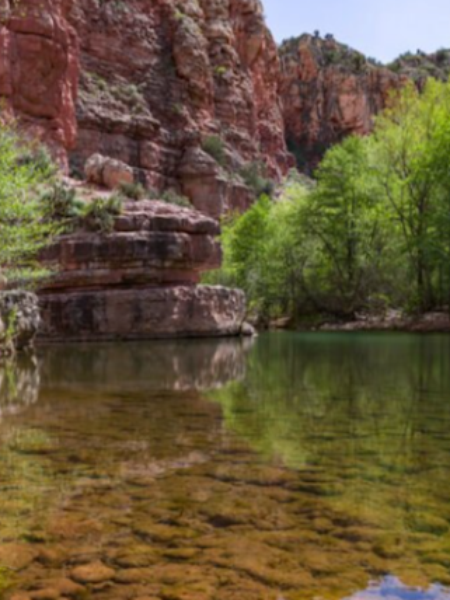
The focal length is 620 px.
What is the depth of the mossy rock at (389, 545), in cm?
315.8
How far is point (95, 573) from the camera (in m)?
2.857
